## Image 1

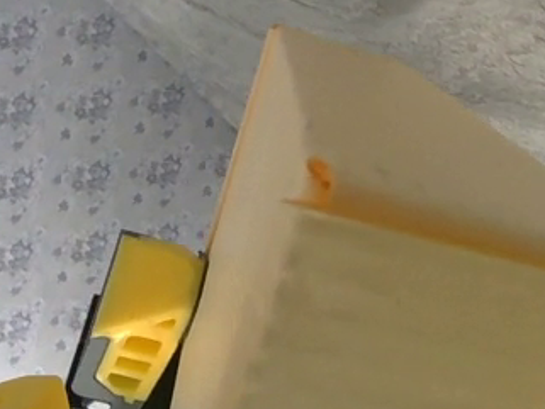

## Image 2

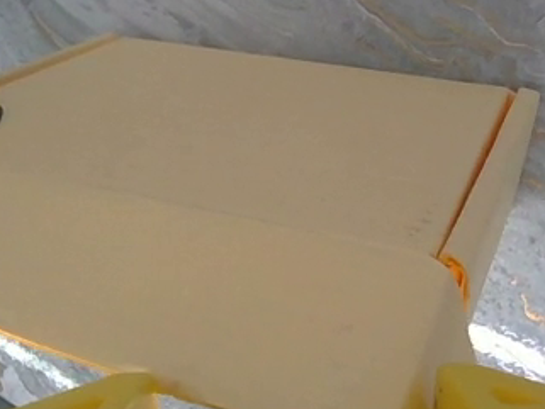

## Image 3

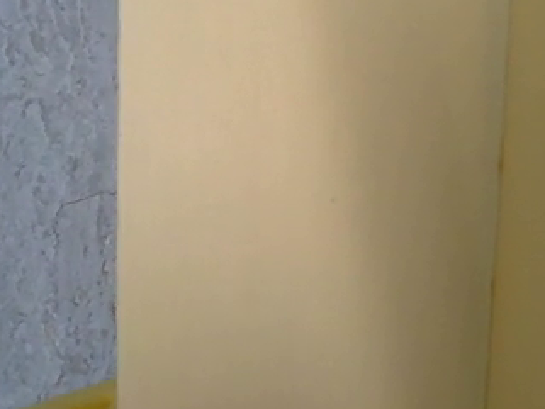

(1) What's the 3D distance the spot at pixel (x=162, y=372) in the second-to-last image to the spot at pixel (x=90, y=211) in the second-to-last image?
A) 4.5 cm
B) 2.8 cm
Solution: A
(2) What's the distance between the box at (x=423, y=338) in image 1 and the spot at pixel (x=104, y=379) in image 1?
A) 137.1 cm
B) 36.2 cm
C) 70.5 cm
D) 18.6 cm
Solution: D
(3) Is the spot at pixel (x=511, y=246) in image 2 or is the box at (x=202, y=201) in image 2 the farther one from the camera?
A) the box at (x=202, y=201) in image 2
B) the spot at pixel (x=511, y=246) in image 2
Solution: B
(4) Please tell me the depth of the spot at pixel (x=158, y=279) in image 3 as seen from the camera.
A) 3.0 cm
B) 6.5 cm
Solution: B
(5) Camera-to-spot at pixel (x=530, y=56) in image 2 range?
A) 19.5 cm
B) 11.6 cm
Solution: A
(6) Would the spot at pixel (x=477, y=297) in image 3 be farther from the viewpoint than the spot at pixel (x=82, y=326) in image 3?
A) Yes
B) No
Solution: B
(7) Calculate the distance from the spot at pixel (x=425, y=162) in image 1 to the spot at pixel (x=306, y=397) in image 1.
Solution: 2.5 cm.
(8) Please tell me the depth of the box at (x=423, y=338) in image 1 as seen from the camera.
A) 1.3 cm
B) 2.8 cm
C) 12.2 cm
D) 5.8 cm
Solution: D
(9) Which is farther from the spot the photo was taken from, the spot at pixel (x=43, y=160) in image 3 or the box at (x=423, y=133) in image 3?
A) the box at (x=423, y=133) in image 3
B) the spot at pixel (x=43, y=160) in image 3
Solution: B
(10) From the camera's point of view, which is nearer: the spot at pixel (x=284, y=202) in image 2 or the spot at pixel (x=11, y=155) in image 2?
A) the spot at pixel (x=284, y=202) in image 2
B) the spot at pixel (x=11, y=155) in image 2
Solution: A
